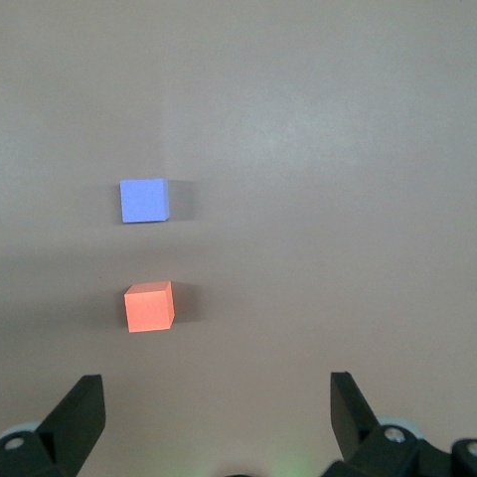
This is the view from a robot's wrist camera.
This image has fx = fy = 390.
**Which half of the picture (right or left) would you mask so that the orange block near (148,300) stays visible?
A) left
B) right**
B

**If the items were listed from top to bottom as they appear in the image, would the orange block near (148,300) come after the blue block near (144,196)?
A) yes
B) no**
A

